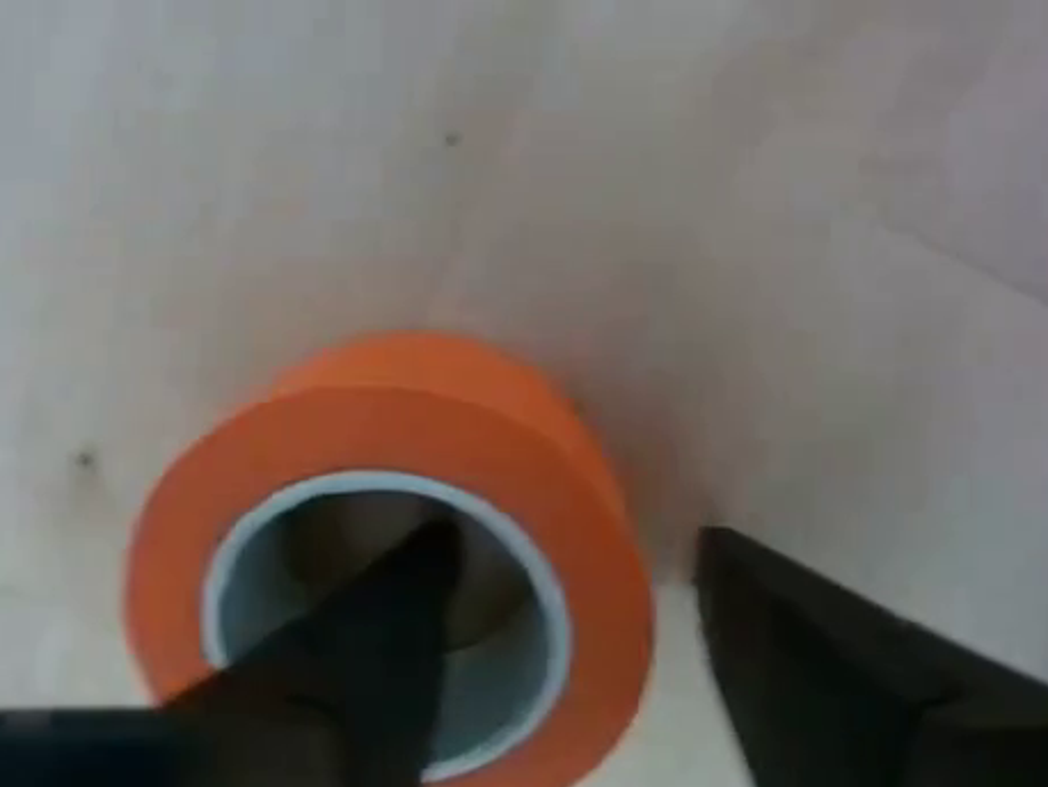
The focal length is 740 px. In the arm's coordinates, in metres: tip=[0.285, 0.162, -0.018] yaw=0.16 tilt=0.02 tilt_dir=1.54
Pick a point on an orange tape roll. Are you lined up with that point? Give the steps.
Orange tape roll: pixel (605, 607)
Spot straight below the gripper: (566, 548)
Offset right in the image ~ 0.001 m
Offset up in the image ~ 0.010 m (measured parallel to the ground, though from here the point appears below the landing spot)
Image right, in the arm's axes = (cos(yaw), sin(yaw)) = (cos(0.16), sin(0.16)) = (0.987, 0.159)
Image up, in the arm's axes = (-sin(yaw), cos(yaw)) = (-0.159, 0.987)
Move = offset right * image right + offset up * image up = 0.001 * (0.987, 0.159) + 0.010 * (-0.159, 0.987) = (-0.001, 0.010) m
New position = tip + move = (0.285, 0.162) + (-0.001, 0.010) = (0.284, 0.172) m
Distance to move = sqrt((-0.001)**2 + 0.010**2) = 0.010 m
Lined up (within 0.02 m)? 0.010 < 0.02, so yes
